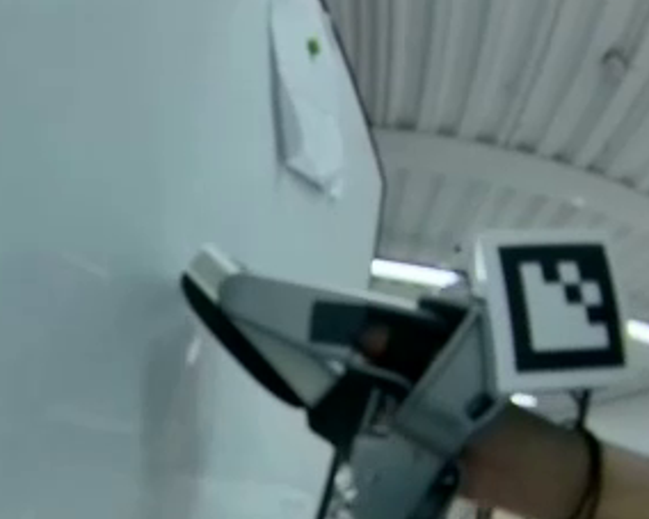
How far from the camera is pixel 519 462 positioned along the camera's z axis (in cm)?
14.4

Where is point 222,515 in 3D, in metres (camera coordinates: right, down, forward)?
(-0.097, 0.268, 0.286)

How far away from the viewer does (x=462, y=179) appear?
2751mm

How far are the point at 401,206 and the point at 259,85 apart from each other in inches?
115.38

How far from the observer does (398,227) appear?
3440mm

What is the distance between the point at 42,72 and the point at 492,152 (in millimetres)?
2634

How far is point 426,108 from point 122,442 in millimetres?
2501

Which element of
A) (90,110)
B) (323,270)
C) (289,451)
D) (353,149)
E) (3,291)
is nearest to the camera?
(3,291)

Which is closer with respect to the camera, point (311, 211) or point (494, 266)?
point (494, 266)

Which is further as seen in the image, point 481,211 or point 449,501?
point 481,211

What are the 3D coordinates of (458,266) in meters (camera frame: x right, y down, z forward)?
(1.401, 0.036, 3.754)

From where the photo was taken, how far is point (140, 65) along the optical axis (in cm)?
21.4

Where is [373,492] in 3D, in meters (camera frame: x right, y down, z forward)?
(0.030, 0.110, 0.146)

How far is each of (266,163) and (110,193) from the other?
7.91 inches

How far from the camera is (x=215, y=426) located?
278 millimetres

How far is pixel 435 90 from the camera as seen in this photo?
2160 millimetres

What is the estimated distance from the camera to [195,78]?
268mm

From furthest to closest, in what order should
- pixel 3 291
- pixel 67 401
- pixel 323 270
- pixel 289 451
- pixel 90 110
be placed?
pixel 323 270, pixel 289 451, pixel 90 110, pixel 67 401, pixel 3 291

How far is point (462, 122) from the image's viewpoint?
2323 mm

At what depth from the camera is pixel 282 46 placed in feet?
1.340

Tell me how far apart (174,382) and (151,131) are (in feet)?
0.611

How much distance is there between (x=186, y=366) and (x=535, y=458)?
9.33 inches

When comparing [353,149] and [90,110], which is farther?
[353,149]
